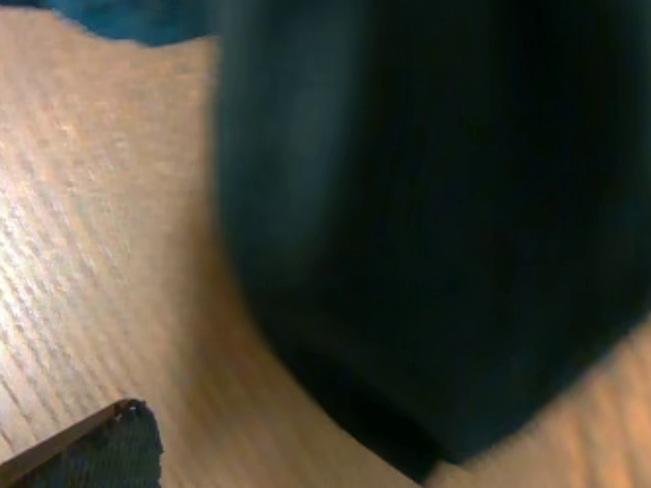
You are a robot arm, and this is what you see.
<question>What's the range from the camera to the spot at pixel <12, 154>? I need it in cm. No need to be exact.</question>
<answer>16 cm</answer>
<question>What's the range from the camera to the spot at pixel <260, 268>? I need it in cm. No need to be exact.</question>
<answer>12 cm</answer>
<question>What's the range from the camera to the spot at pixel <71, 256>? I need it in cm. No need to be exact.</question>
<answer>17 cm</answer>
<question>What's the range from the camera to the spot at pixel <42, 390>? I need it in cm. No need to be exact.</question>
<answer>17 cm</answer>
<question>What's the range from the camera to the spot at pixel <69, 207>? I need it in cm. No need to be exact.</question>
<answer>17 cm</answer>
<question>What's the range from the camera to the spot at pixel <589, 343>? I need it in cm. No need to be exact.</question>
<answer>13 cm</answer>
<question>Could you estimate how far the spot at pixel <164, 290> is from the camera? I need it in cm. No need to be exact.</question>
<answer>17 cm</answer>
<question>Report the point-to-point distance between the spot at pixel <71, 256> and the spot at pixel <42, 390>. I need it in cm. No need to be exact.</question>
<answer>3 cm</answer>
